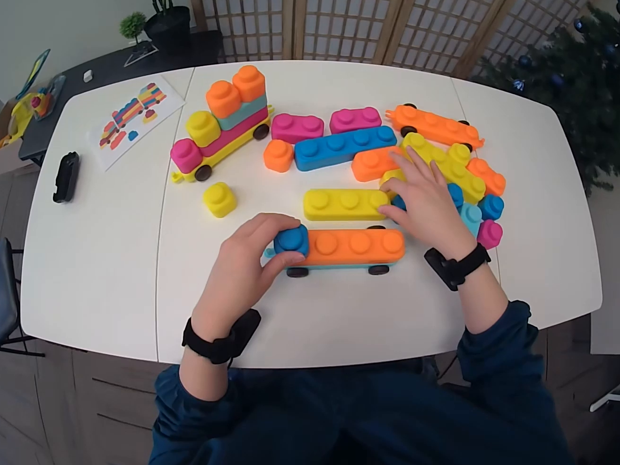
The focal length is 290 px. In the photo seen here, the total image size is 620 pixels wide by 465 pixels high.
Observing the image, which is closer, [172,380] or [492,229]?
[172,380]

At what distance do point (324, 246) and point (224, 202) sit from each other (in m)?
0.17

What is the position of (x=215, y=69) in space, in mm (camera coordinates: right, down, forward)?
(-212, -357, 545)

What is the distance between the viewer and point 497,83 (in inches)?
37.10

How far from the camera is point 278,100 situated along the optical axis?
50.3cm

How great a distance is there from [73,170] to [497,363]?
781 mm

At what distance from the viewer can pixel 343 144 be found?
17.95 inches

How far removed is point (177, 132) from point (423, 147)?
453 mm

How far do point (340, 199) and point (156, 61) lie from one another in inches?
40.35

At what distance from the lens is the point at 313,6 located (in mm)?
876

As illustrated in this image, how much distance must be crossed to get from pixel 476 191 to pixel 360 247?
256 millimetres

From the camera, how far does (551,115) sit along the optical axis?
0.57 meters

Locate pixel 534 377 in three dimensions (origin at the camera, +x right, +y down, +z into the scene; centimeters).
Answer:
(29.5, 19.0, 26.3)

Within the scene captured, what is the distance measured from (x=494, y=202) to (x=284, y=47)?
1081 mm

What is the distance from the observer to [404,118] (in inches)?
19.36

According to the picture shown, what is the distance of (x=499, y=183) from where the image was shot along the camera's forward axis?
464mm

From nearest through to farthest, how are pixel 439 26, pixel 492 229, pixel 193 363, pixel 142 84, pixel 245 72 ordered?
pixel 193 363 < pixel 245 72 < pixel 492 229 < pixel 142 84 < pixel 439 26

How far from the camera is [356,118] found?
47.5cm

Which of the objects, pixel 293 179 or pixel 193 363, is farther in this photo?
pixel 293 179

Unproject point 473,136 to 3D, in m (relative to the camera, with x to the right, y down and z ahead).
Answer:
(0.319, -0.192, 0.487)

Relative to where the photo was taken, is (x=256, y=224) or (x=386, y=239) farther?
(x=386, y=239)

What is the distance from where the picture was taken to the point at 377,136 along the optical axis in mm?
465

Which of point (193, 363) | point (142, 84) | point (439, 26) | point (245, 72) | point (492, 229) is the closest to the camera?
point (193, 363)
